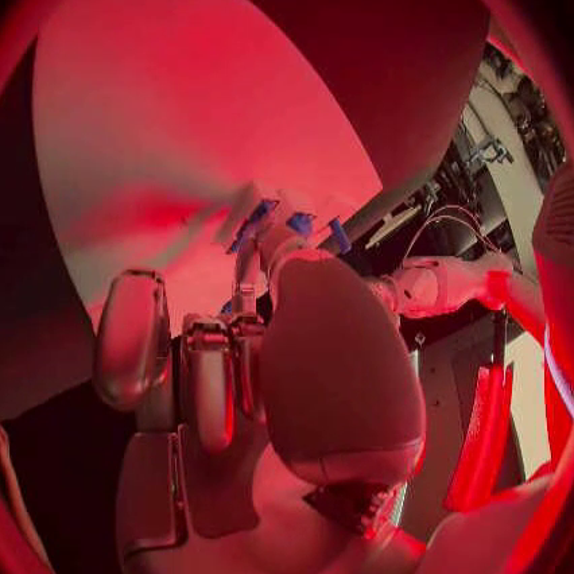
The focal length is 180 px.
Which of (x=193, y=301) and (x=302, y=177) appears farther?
(x=193, y=301)

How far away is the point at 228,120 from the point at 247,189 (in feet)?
0.16

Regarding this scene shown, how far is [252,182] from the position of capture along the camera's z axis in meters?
0.11

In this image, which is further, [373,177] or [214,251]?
[373,177]

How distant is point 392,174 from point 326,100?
239 millimetres

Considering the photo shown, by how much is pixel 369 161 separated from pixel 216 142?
174 millimetres

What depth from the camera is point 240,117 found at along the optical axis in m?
0.07

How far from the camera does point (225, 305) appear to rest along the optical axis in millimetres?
337

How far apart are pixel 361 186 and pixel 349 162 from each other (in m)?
0.09

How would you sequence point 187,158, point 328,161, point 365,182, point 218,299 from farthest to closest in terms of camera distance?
point 218,299 > point 365,182 > point 328,161 > point 187,158

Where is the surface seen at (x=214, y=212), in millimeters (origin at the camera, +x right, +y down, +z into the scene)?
(-49, -42, 116)

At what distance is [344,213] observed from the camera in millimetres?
289

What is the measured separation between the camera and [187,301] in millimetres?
212

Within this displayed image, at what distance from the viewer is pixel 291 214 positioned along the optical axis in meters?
0.14

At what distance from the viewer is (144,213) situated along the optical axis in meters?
0.08

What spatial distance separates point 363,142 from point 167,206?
6.43 inches

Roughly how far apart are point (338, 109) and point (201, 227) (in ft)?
0.38

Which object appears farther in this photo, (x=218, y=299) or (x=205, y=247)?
(x=218, y=299)

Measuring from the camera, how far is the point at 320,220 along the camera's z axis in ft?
0.81

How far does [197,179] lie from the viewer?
8.4 cm

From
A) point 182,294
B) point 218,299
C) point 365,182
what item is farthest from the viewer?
point 218,299

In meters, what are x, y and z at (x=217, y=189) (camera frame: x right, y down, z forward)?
(-0.041, -0.048, 0.100)

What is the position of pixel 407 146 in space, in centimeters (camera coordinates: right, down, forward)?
(16.5, -15.2, 19.0)
